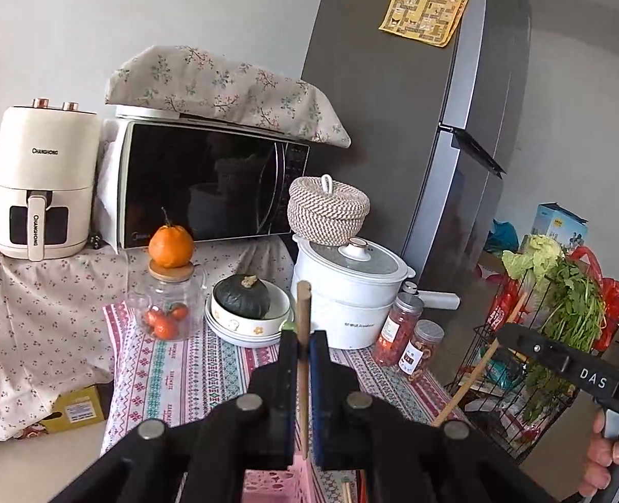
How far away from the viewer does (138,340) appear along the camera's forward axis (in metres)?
0.484

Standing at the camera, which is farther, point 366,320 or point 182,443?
point 366,320

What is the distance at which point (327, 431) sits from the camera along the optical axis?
69mm

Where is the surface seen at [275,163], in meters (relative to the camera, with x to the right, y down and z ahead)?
(-0.080, -0.210, 0.729)

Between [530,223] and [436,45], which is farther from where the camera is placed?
[530,223]

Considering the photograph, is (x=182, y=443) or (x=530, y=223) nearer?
(x=182, y=443)

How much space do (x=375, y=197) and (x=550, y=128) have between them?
256.3cm

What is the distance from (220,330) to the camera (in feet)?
1.762

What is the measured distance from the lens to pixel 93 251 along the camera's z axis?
55.2cm

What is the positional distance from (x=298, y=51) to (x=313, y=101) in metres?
0.451

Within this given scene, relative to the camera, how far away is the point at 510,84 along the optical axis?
0.880 metres

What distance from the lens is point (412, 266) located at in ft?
2.659

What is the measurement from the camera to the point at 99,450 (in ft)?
1.605

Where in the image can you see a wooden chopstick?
(302,317)

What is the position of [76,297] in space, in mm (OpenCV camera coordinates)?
(-480, 91, 514)

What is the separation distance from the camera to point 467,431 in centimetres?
6.0

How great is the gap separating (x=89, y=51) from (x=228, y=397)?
0.868 m

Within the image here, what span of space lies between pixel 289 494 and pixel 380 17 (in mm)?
1139
